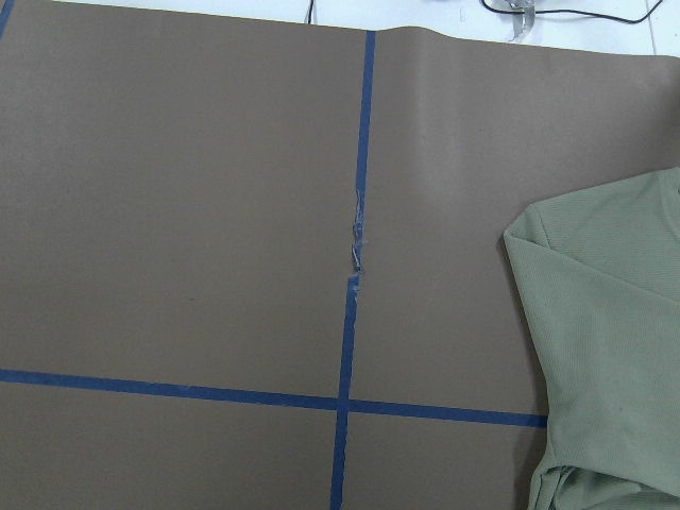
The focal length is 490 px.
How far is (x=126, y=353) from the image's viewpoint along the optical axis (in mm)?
423

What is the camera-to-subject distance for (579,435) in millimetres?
404

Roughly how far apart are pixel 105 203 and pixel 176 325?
5.50 inches

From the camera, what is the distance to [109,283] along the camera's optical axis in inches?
17.41

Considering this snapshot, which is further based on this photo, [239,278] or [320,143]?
[320,143]

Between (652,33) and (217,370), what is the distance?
747 mm

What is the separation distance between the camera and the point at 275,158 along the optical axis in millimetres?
490

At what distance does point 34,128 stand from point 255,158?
0.222 metres

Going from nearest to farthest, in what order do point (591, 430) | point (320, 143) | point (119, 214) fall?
point (591, 430), point (119, 214), point (320, 143)

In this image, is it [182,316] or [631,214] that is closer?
[182,316]

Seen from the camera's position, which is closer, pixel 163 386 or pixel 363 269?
pixel 163 386

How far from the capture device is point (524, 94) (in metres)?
0.527

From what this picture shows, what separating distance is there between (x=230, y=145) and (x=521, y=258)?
302 mm

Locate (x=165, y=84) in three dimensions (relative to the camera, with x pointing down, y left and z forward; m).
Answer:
(-0.180, 0.182, 0.512)

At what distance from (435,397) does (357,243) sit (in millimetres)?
154

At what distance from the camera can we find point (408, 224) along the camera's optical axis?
0.474 m

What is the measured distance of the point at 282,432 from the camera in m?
0.409

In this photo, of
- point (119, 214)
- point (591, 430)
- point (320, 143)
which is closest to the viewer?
point (591, 430)

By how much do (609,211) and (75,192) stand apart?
1.691ft

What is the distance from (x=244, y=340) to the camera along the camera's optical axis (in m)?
0.432

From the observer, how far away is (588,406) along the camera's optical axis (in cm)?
42.0

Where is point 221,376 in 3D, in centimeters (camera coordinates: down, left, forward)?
(10.1, 10.1, 42.1)

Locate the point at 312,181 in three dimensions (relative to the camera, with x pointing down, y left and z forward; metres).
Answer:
(-0.075, 0.027, 0.484)
